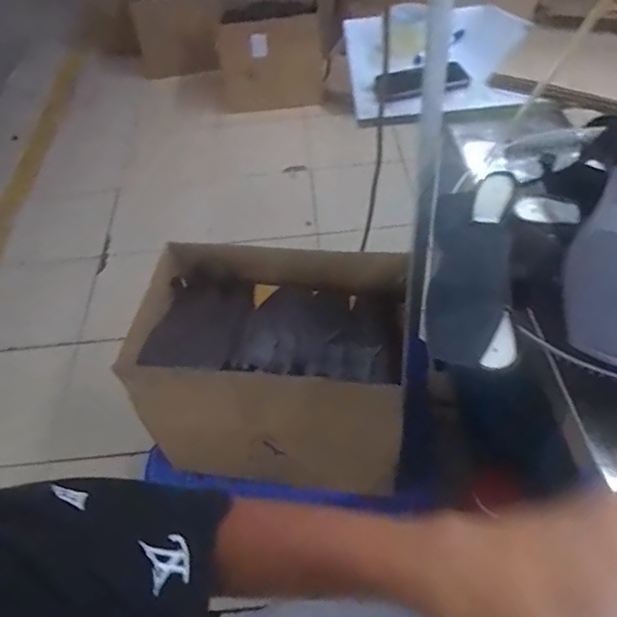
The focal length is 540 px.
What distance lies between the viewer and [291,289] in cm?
101.9

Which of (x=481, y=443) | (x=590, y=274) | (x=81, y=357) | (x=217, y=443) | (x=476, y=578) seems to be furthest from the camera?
(x=81, y=357)

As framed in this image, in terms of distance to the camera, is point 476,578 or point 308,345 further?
point 308,345

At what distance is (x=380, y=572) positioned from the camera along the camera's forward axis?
1.034ft

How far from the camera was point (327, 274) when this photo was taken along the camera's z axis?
1011mm

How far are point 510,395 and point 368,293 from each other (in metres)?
0.29

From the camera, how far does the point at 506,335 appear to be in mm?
537

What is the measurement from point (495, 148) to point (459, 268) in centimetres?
34.4

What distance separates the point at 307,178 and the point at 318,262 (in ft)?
3.77

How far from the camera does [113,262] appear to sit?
185.4 cm

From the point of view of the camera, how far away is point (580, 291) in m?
0.48

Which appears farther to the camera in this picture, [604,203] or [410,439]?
[410,439]

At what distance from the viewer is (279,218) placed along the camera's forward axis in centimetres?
206.5

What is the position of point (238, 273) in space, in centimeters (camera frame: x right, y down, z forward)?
(-13.3, -6.7, 103.5)

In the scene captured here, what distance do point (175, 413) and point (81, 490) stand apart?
57.7cm

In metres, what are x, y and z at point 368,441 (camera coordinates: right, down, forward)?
(0.113, 0.253, 1.031)

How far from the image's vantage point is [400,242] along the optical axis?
115.3cm

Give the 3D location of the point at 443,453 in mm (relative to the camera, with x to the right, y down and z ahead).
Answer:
(218, 235, 877)

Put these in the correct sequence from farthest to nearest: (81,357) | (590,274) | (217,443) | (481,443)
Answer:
(81,357) > (217,443) > (481,443) > (590,274)

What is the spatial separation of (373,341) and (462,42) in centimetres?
61.2

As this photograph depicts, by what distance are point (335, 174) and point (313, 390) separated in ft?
4.18

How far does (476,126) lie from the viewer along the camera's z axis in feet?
3.02

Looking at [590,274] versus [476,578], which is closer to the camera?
[476,578]
